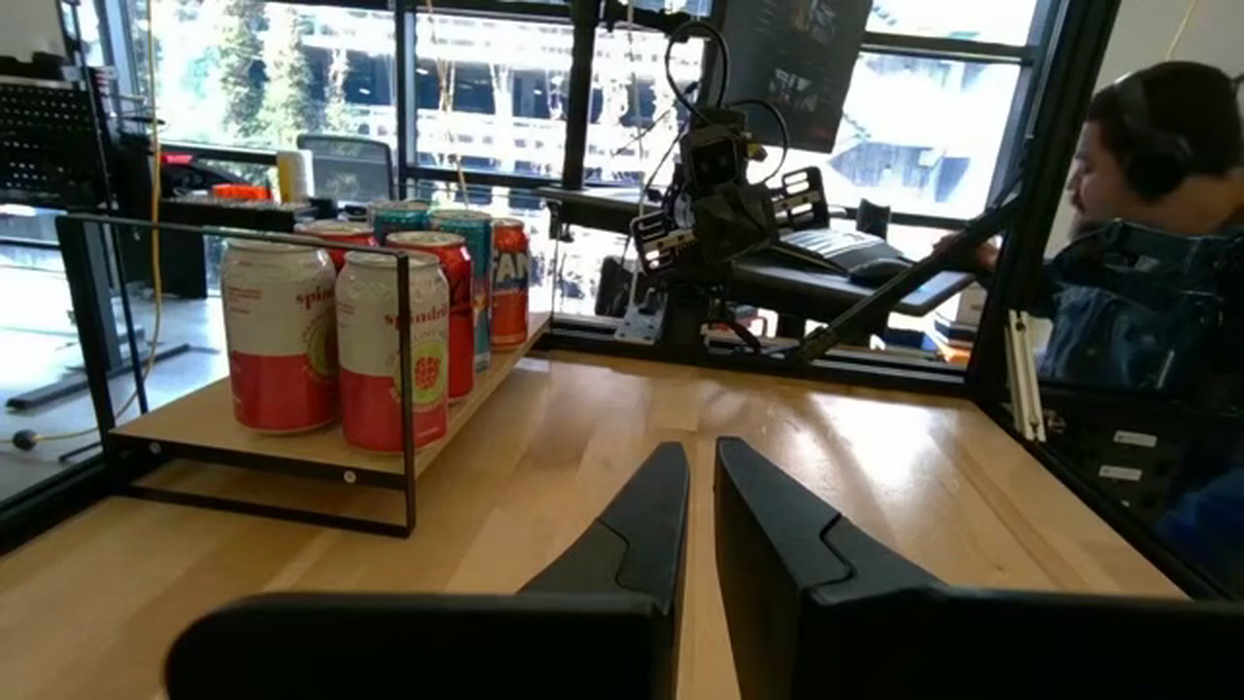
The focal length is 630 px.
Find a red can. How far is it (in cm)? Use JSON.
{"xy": [512, 251], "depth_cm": 57.7}
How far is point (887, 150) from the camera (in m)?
3.390
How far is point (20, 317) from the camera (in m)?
2.889
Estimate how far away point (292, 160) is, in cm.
216.0
